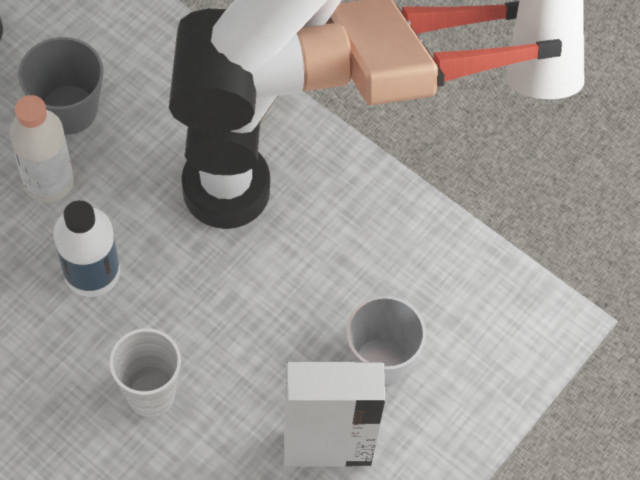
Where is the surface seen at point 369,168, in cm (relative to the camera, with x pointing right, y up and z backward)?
(5.4, 7.8, -169.3)

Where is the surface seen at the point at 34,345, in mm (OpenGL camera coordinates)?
(-292, -108, -1588)

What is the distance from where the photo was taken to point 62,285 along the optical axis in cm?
161.8

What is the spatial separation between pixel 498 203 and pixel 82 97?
1.136m

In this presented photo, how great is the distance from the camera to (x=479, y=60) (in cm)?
130.9

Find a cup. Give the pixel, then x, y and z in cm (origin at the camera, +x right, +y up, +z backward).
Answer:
(146, 370), at (-17.5, -13.2, -156.5)

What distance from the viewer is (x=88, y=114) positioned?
5.477 feet

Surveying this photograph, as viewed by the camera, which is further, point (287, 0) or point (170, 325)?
point (170, 325)

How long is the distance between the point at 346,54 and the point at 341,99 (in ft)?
4.839

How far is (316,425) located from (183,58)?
1.218 ft

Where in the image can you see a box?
(332, 413)

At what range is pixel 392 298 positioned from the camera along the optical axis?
1.537 m

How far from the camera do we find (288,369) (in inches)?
54.51

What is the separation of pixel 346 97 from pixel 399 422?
1.288 m

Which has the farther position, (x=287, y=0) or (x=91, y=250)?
(x=91, y=250)

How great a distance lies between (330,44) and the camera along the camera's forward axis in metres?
1.299

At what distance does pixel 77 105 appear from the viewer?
1.626 meters

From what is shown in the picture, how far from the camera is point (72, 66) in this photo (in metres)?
1.695

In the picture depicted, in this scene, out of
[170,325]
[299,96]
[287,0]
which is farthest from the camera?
[299,96]
